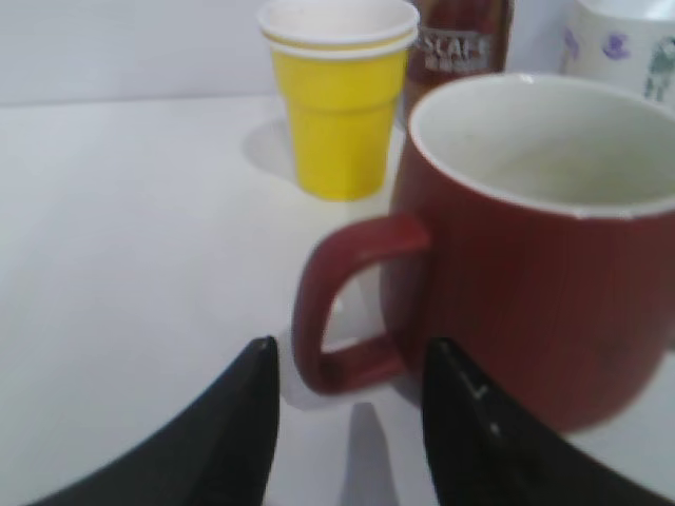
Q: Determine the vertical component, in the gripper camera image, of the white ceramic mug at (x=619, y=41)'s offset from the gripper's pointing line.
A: up: 7.3 centimeters
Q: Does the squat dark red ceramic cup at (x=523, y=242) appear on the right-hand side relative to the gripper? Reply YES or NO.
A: YES
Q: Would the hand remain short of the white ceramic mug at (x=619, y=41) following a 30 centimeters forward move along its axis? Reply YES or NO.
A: NO
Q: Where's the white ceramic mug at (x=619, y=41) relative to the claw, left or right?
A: right
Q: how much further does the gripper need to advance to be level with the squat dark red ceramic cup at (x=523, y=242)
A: about 0.8 centimeters
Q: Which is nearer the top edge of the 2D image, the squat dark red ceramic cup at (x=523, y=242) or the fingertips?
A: the squat dark red ceramic cup at (x=523, y=242)
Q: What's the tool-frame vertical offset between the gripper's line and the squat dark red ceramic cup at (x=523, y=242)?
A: up: 3.3 centimeters
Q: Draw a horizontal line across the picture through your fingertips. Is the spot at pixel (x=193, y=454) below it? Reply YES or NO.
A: YES
